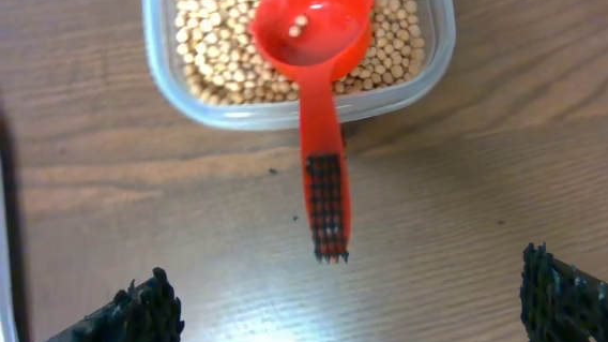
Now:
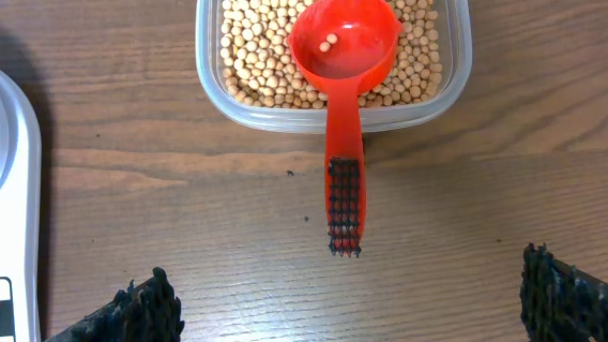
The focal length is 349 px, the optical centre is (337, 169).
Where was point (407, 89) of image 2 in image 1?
[388, 69]
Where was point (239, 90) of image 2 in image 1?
[203, 89]
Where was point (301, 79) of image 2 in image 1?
[271, 70]
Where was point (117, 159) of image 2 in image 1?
[86, 174]
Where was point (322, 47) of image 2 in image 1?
[292, 32]
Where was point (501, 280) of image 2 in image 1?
[506, 263]
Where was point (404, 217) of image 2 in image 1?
[398, 206]
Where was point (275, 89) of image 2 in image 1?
[243, 83]
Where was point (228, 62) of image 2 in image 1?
[188, 59]
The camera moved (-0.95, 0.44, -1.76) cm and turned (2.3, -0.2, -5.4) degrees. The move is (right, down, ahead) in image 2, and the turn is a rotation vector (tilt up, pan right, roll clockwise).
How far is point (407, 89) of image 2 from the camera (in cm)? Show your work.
In image 1: (388, 69)
Lens distortion: small
With the camera's turn undone = (388, 69) rotated by (-2.3, 0.2, 5.4) degrees = (397, 89)
Shift in x = 397 - 407 = -10 px
Pixels from centre = 397 - 337 = 60 px
Depth = (focal length * move right - pixels from centre * move ahead) / shift = (349 * (-0.95) - 60 * (-1.76)) / (-10) = (-331.55 - (-105.6)) / (-10) = -225.95 / (-10) = 22.6 cm
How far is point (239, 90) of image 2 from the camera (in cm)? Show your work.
In image 1: (203, 89)
Lens distortion: small
With the camera's turn undone = (203, 89) rotated by (-2.3, 0.2, 5.4) degrees = (213, 92)
Shift in x = 213 - 239 = -26 px
Pixels from centre = 213 - 337 = -124 px
Depth = (focal length * move right - pixels from centre * move ahead) / shift = (349 * (-0.95) - (-124) * (-1.76)) / (-26) = (-331.55 - 218.24) / (-26) = -549.79 / (-26) = 21.1 cm
